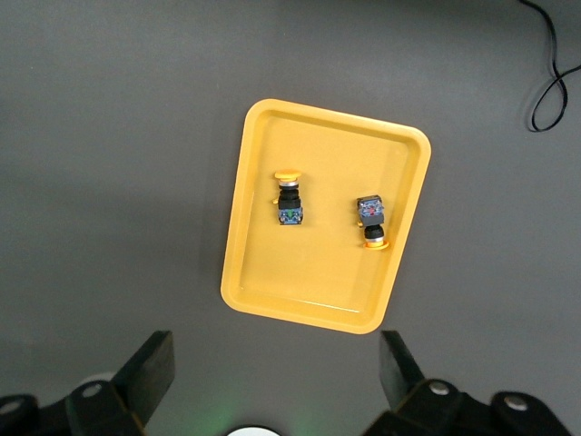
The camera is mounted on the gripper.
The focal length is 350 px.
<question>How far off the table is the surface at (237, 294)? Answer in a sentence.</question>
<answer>Relative to the table, the height of the surface at (237, 294) is 16 millimetres.</answer>
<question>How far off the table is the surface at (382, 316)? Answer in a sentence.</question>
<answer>The surface at (382, 316) is 25 millimetres above the table.</answer>
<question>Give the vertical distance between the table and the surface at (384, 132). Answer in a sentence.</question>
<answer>The surface at (384, 132) is 25 millimetres above the table.</answer>
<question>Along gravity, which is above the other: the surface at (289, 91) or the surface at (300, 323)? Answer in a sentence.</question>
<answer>Of the surface at (289, 91) and the surface at (300, 323), the surface at (300, 323) is higher.</answer>
